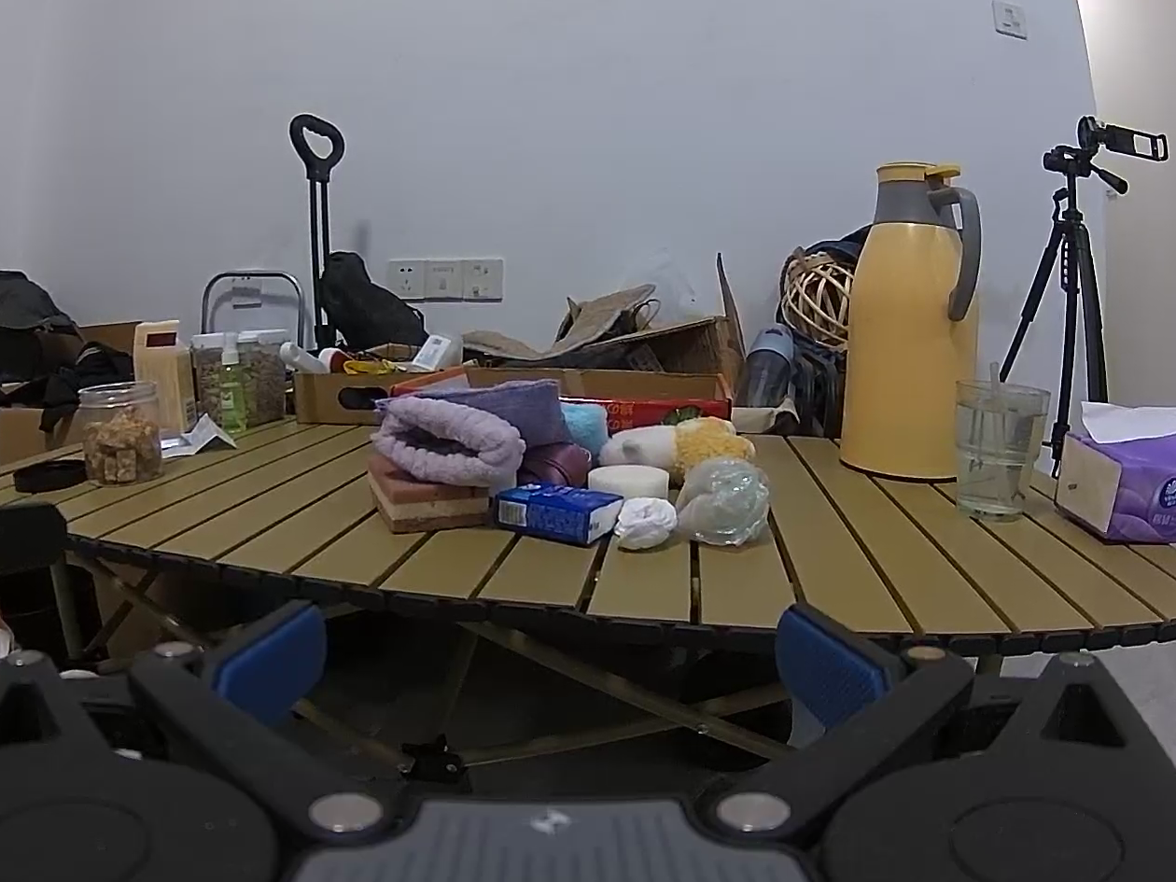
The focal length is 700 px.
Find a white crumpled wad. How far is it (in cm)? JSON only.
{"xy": [645, 522], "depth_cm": 43.5}
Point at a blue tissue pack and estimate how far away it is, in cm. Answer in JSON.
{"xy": [557, 514], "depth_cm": 45.0}
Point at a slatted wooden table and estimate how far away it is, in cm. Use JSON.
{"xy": [832, 565], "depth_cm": 40.5}
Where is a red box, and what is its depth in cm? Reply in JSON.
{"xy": [645, 414], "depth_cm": 62.2}
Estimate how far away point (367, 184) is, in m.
1.427
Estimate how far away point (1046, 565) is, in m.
0.381
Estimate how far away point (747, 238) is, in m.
1.321
